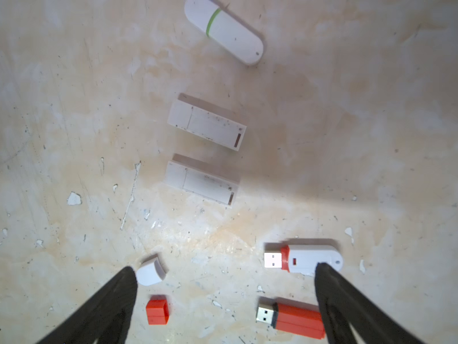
From the hand's current position, the small red cap seen at [157, 306] is to the left.
Along where the gripper points, the separation between its tips and the white cap seen at [150, 274] is 41 mm.
The small red cap seen at [157, 306] has a depth from the camera of 163 mm.
Of the usb drive seen at [298, 258] and the white block seen at [195, 116], the one closer to the gripper's fingertips is the usb drive.
Measured sideways from the fingers, the position of the white cap seen at [150, 274] is 62 mm left.
To line the gripper up with the small red cap seen at [157, 306] in its own frame, it must move 85 mm down.
